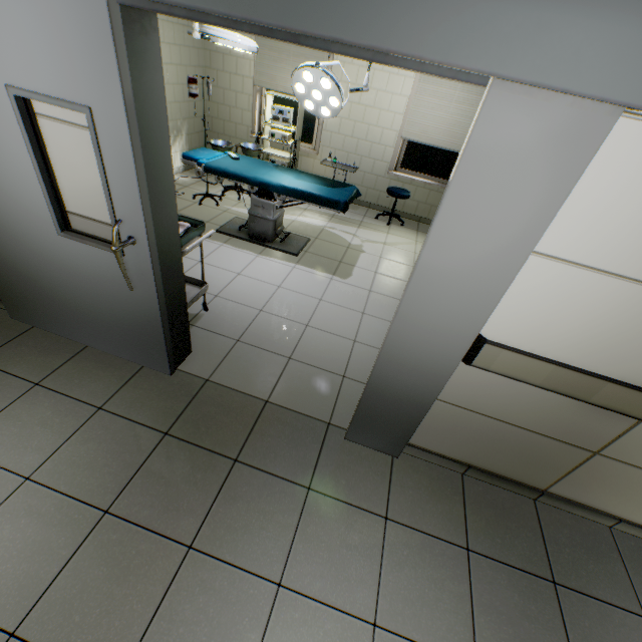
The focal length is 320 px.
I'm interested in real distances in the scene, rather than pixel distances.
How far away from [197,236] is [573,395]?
2641 mm

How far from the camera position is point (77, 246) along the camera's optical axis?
1942 mm

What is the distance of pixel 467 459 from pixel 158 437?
2.08 meters

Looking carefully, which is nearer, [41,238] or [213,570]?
[213,570]

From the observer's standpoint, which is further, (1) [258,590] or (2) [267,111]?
(2) [267,111]

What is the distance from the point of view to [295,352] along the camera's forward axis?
291 cm

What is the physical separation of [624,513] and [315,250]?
12.8 feet

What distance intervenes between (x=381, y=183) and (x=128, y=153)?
5271 mm

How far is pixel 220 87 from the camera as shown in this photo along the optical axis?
5.84m

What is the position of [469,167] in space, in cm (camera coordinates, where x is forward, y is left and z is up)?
(116, -54, 56)

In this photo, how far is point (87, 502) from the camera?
1752 millimetres

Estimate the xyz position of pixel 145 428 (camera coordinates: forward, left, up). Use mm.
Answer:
(2123, 1158, -713)

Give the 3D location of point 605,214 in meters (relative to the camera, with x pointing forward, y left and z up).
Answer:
(1.20, -1.06, 0.40)

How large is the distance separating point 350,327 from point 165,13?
103 inches

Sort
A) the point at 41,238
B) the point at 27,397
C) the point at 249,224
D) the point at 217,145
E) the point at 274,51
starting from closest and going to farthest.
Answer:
the point at 41,238, the point at 27,397, the point at 249,224, the point at 217,145, the point at 274,51

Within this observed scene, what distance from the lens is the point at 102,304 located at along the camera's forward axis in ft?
7.21

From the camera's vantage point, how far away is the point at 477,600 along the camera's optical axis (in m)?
1.72

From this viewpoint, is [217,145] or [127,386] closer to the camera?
[127,386]

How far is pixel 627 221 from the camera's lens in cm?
119

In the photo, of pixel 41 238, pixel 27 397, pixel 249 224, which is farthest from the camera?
pixel 249 224

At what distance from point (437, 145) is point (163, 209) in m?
5.13

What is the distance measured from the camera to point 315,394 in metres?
2.59

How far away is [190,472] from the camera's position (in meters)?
1.96
